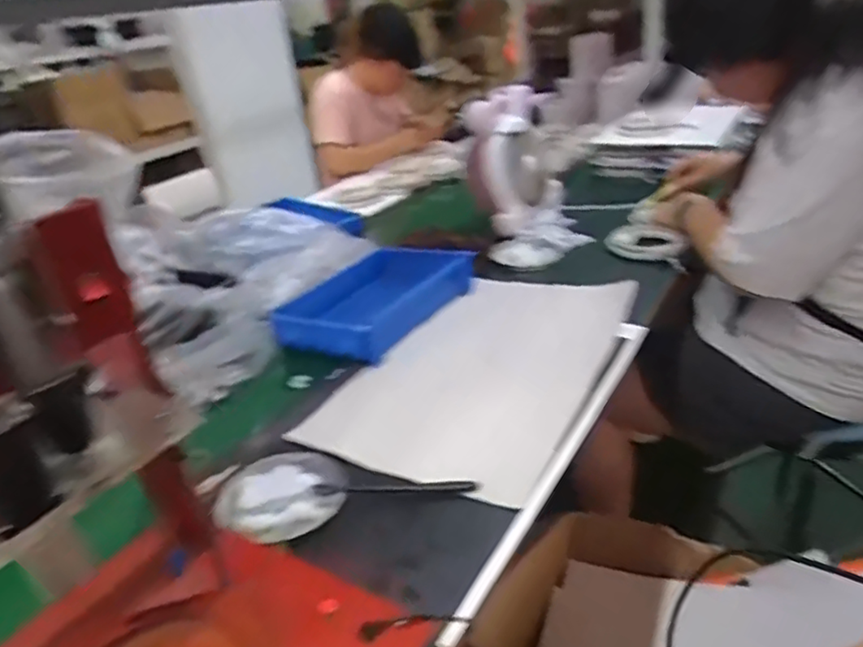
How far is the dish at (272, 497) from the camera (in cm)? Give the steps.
Opposite edges: (214, 521), (347, 472)
Real size ≈ 15.4 cm
Size in pixels = √((347 − 214)² + (521 − 472)²) = 142 px
Focal length ≈ 630 px
Depth = focal length × real size / size in pixels = 630 × 15.4 / 142 = 68.3 cm
